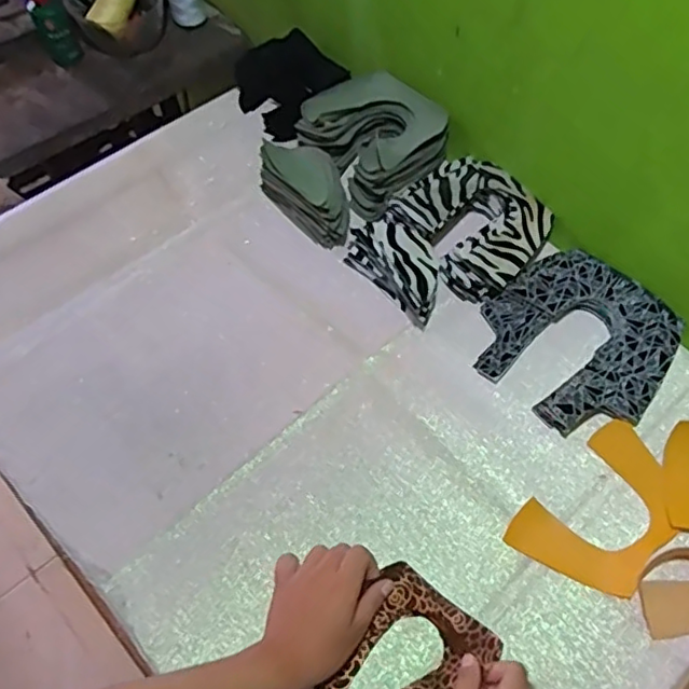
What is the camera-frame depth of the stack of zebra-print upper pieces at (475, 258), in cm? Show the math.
Edge pixels: (384, 292), (524, 186)
True size parallel to the image plane ≈ 19.7 cm
Size in the image = √((524 - 384)² + (292 - 186)²) = 176 px
Focal length ≈ 660 px
Distance = focal length × true size / size in the image = 660 × 19.7 / 176 = 73.9 cm
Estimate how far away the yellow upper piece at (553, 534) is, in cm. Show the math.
Edge pixels: (628, 423), (531, 559)
True size parallel to the image plane ≈ 15.7 cm
Size in the image = √((628 - 531)² + (559 - 423)²) = 167 px
Distance = focal length × true size / size in the image = 660 × 15.7 / 167 = 62.0 cm
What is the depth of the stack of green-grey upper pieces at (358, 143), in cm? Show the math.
Edge pixels: (284, 215), (420, 93)
True size parallel to the image plane ≈ 21.8 cm
Size in the image = √((420 - 284)² + (215 - 93)²) = 183 px
Distance = focal length × true size / size in the image = 660 × 21.8 / 183 = 78.6 cm
